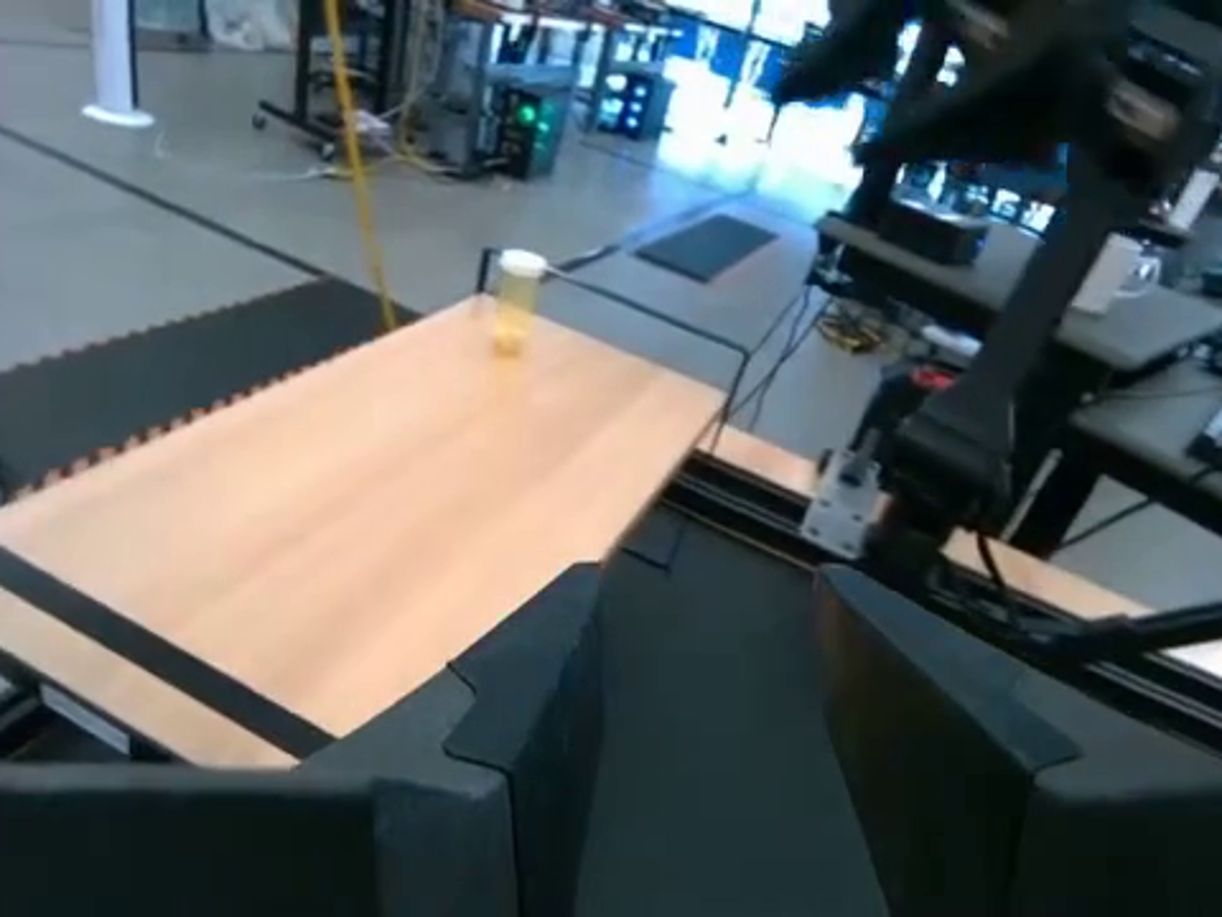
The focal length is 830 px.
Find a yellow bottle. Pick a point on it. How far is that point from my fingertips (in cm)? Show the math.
Where the fingertips would meet: at (701, 610), depth ≈ 11.0 cm
Yellow bottle: at (525, 266), depth ≈ 49.6 cm
Ahead = object depth − fingertip depth = 49.6 − 11.0 = 38.6 cm
Right of the fingertips ≈ -7.0 cm
Down from the fingertips ≈ -13.9 cm
Total distance = √(ahead² + right² + down²) = √(38.6² + (-7.0)² + (-13.9)²) = 41.6 cm
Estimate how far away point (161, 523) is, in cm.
31.8
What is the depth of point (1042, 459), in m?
1.048
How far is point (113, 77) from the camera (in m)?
3.781
